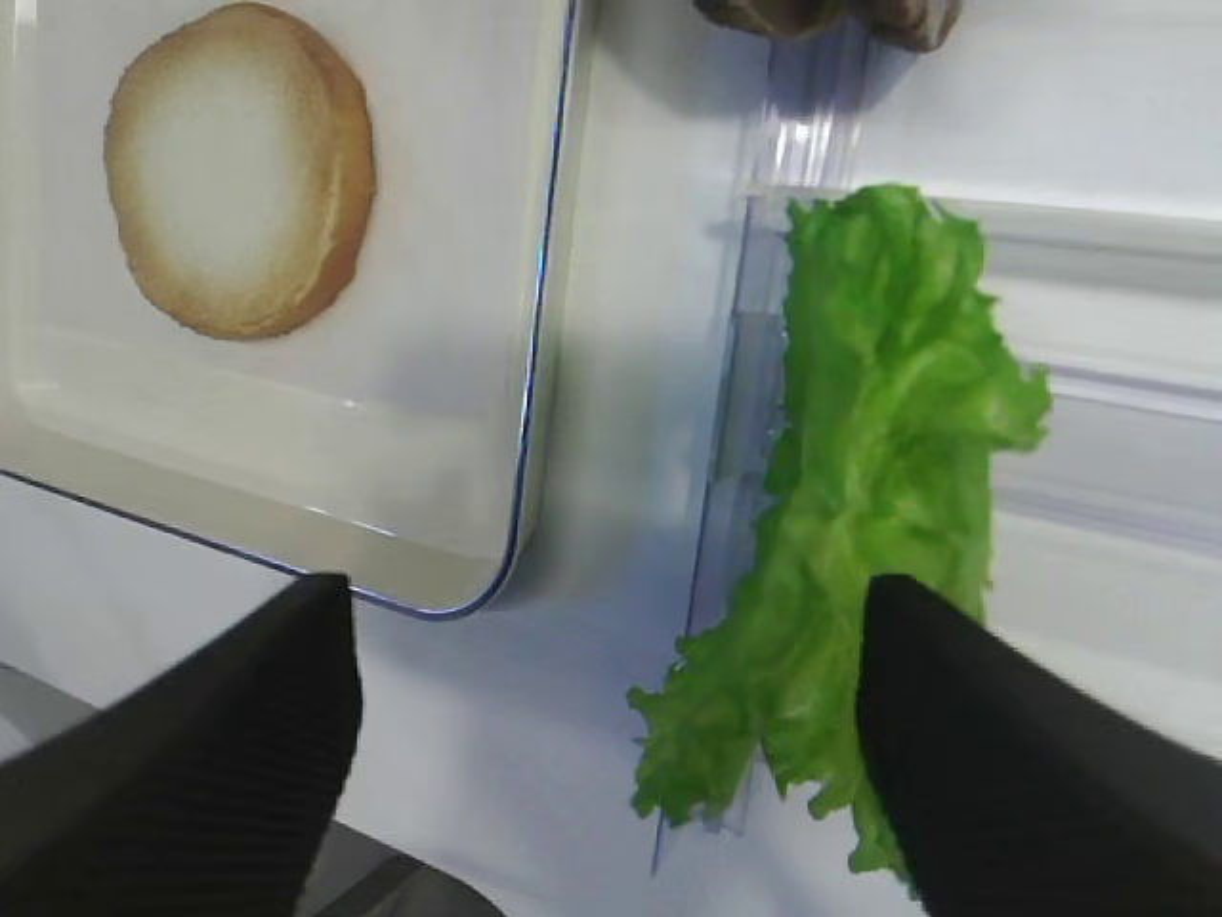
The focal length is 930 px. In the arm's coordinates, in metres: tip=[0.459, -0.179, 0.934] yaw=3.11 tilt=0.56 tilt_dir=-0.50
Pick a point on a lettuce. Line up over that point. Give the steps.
Lettuce: pixel (886, 497)
Going straight down, the gripper lands at: (849, 476)
Offset right in the picture: about 0.026 m
Offset up in the picture: about 0.012 m (measured parallel to the ground, though from here the point appears below the landing spot)
Picture right, in the arm's axes = (cos(yaw), sin(yaw)) = (cos(3.11), sin(3.11)) = (-1.000, 0.032)
Picture up, in the arm's axes = (-sin(yaw), cos(yaw)) = (-0.032, -1.000)
Move = offset right * picture right + offset up * picture up = 0.026 * (-1.000, 0.032) + 0.012 * (-0.032, -1.000) = (-0.026, -0.011) m
Goal = tip + move = (0.459, -0.179) + (-0.026, -0.011) = (0.433, -0.190) m
Length of the move = sqrt((-0.026)^2 + (-0.011)^2) = 0.028 m
Lined up before the move (within 0.02 m)? 0.028 >= 0.02, so no
